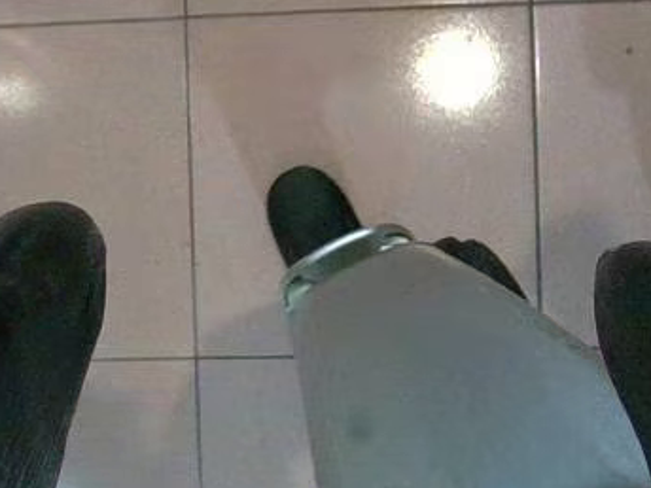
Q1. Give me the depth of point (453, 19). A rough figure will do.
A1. ~63 cm

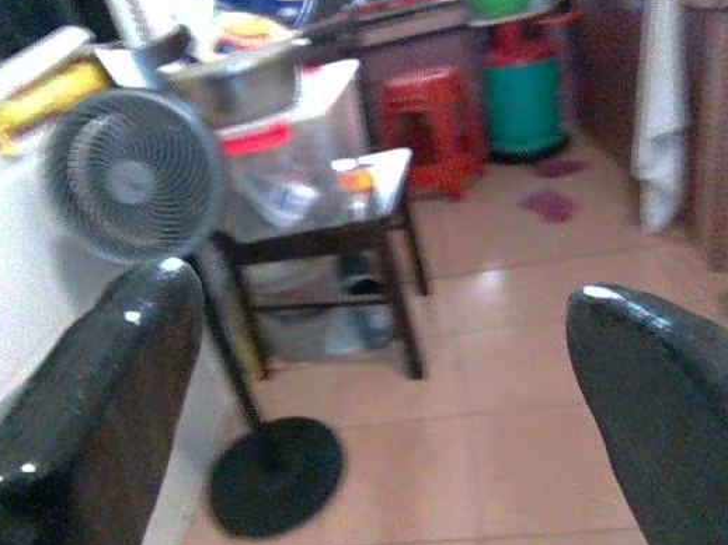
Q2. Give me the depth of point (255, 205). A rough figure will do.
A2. ~106 cm

